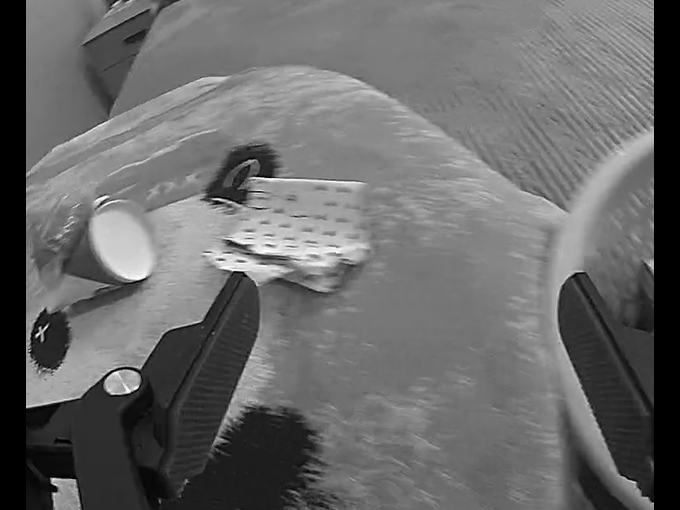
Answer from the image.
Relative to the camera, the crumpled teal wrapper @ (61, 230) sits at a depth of 28.7 cm.
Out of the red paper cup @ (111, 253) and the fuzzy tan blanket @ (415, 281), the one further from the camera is the red paper cup.
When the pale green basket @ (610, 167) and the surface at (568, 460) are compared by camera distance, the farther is the pale green basket @ (610, 167).
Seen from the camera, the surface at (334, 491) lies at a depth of 19.2 cm.
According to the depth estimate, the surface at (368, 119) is 31.7 cm from the camera.
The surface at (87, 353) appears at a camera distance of 28.7 cm.
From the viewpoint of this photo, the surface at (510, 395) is 19.1 cm away.
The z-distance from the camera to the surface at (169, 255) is 31.0 cm.
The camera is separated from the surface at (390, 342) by 22.3 cm.
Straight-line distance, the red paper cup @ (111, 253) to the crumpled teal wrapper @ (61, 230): 4.1 cm.
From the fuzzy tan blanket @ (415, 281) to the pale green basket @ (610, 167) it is 13.3 cm.
